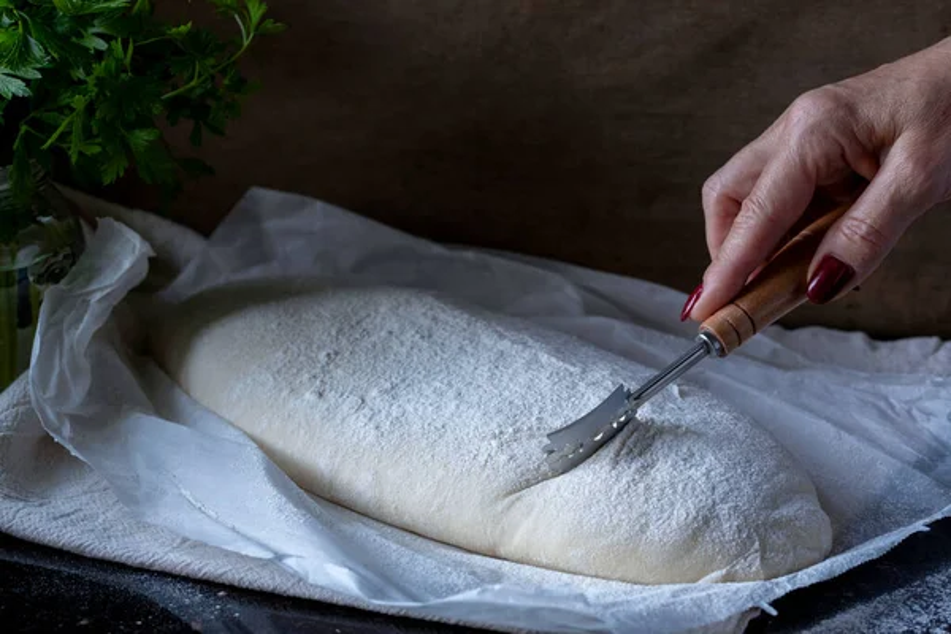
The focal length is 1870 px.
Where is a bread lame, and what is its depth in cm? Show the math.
Location: (706, 344)
Opposite edges: (550, 468), (848, 205)
Apparent size = √((848 − 550)² + (468 − 205)²) = 397 px
Actual size ≈ 15.4 cm
Distance = focal length × actual size ÷ apparent size = 1870 × 15.4 ÷ 397 = 72.5 cm
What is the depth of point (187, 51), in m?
0.801
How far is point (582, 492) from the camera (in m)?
0.711
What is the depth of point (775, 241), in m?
0.737
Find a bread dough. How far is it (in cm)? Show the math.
Location: (485, 431)
Opposite edges: (157, 332), (828, 541)
Apparent size = √((828 − 157)² + (541 − 332)²) = 703 px
Actual size ≈ 28.1 cm
Distance = focal length × actual size ÷ apparent size = 1870 × 28.1 ÷ 703 = 74.7 cm
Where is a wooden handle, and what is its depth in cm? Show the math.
Location: (771, 289)
Opposite edges: (720, 355), (850, 203)
Apparent size = √((850 − 720)² + (355 − 203)²) = 200 px
Actual size ≈ 7.7 cm
Distance = focal length × actual size ÷ apparent size = 1870 × 7.7 ÷ 200 = 72.0 cm
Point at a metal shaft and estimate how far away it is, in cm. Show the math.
Location: (676, 370)
Opposite edges: (630, 401), (714, 341)
Apparent size = √((714 − 630)² + (401 − 341)²) = 103 px
Actual size ≈ 4.0 cm
Distance = focal length × actual size ÷ apparent size = 1870 × 4.0 ÷ 103 = 72.6 cm
